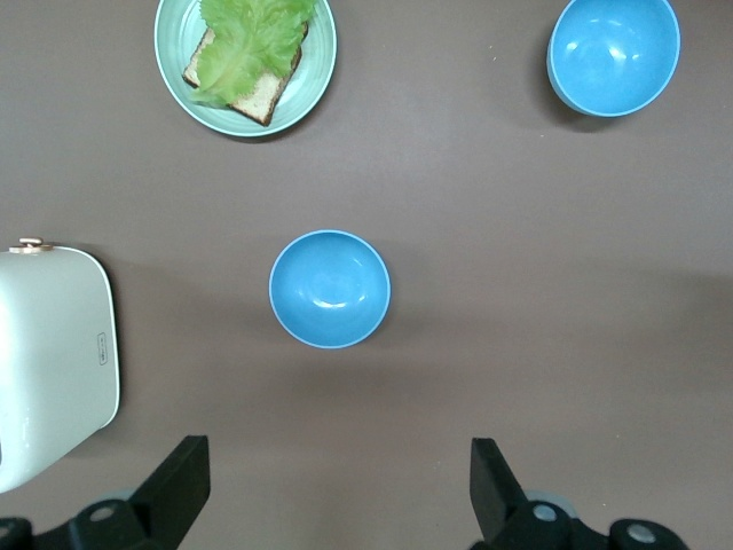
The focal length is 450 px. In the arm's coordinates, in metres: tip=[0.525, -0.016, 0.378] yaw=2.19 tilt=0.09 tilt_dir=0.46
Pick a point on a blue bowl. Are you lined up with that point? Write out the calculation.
Blue bowl: pixel (329, 280)
Going straight down, the gripper lands at: (365, 278)
Gap right in the image ≈ -0.045 m
Gap up in the image ≈ -0.002 m
Image right, in the arm's axes = (cos(yaw), sin(yaw)) = (cos(2.19), sin(2.19)) = (-0.580, 0.814)
Image up, in the arm's axes = (-sin(yaw), cos(yaw)) = (-0.814, -0.580)
Move = gap right × image right + gap up × image up = -0.045 × (-0.580, 0.814) + (-0.002) × (-0.814, -0.580) = (0.028, -0.035) m
New position = tip + move = (0.525, -0.016) + (0.028, -0.035) = (0.553, -0.051) m
Length of the move = √(0.028² + (-0.035)²) = 0.045 m
Lined up (within 0.02 m)? 0.045 ≥ 0.02, so no
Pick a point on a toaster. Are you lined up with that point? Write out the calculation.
Toaster: pixel (60, 366)
Going straight down, the gripper lands at: (365, 278)
Gap right in the image ≈ -0.308 m
Gap up in the image ≈ -0.067 m
Image right, in the arm's axes = (cos(yaw), sin(yaw)) = (cos(2.19), sin(2.19)) = (-0.580, 0.814)
Image up, in the arm's axes = (-sin(yaw), cos(yaw)) = (-0.814, -0.580)
Move = gap right × image right + gap up × image up = -0.308 × (-0.580, 0.814) + (-0.067) × (-0.814, -0.580) = (0.233, -0.212) m
New position = tip + move = (0.525, -0.016) + (0.233, -0.212) = (0.758, -0.228) m
Length of the move = √(0.233² + (-0.212)²) = 0.315 m
Lined up (within 0.02 m)? 0.315 ≥ 0.02, so no
